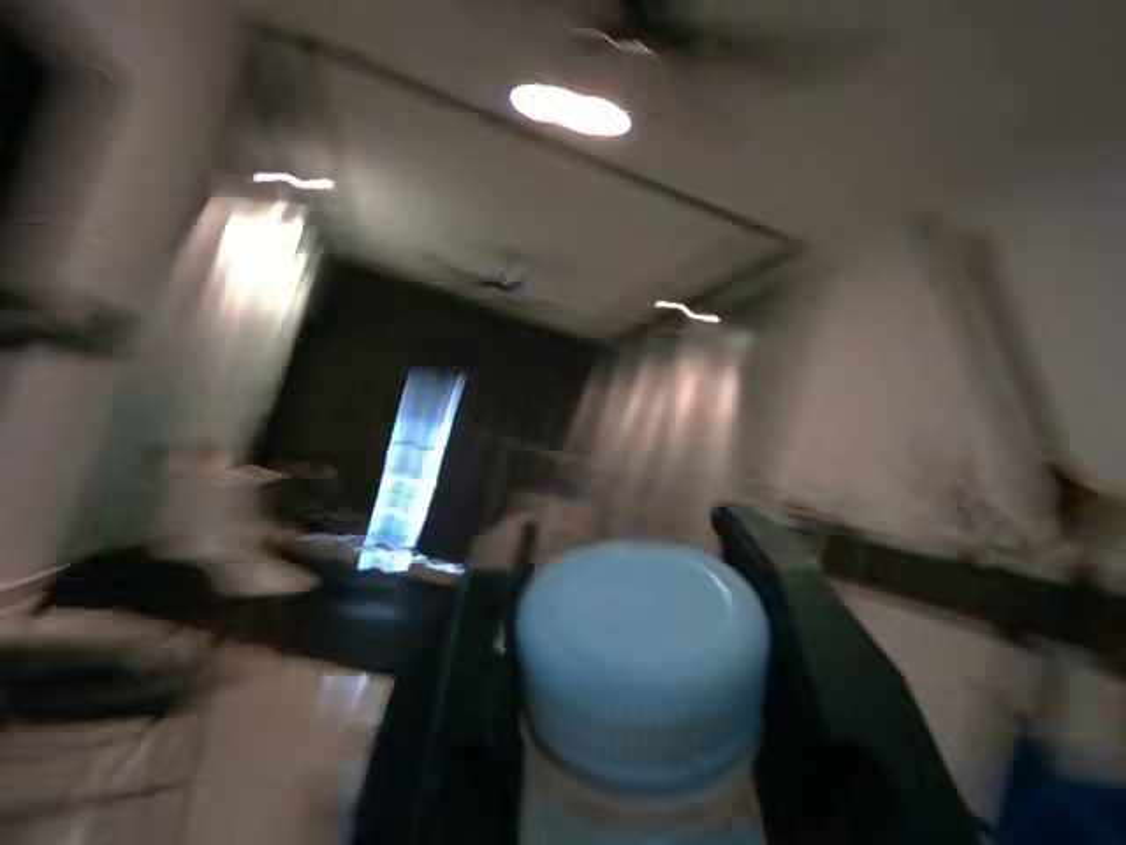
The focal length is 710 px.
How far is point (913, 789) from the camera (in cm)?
7.2
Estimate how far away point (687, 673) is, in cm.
7.1
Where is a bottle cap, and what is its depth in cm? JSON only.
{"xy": [643, 643], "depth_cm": 7.3}
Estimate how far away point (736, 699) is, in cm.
7.2
